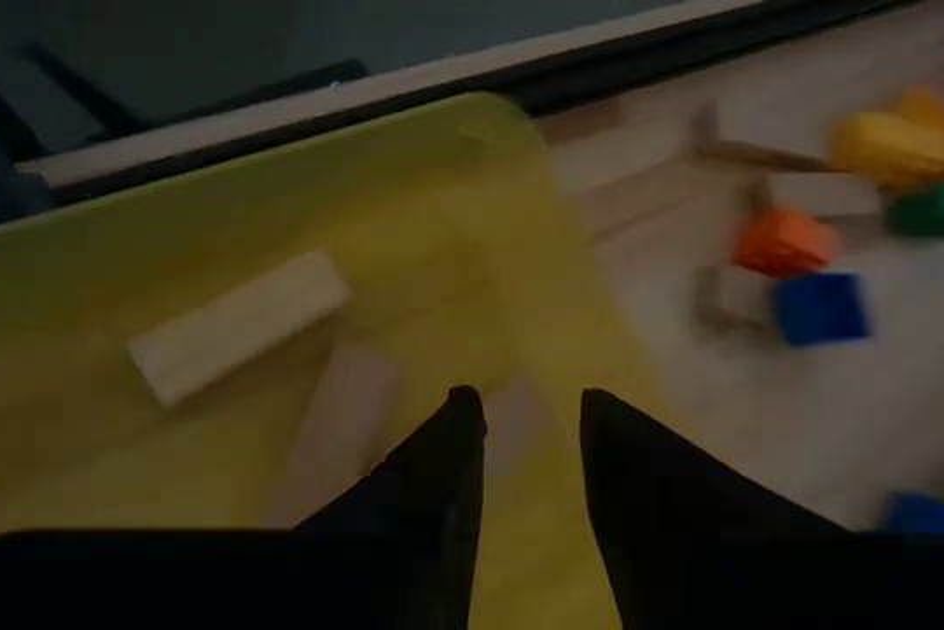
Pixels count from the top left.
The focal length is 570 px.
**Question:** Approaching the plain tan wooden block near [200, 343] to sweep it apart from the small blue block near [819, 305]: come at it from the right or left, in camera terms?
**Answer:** right

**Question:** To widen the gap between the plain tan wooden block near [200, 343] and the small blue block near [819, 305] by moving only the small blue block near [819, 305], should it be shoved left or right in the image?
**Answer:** right

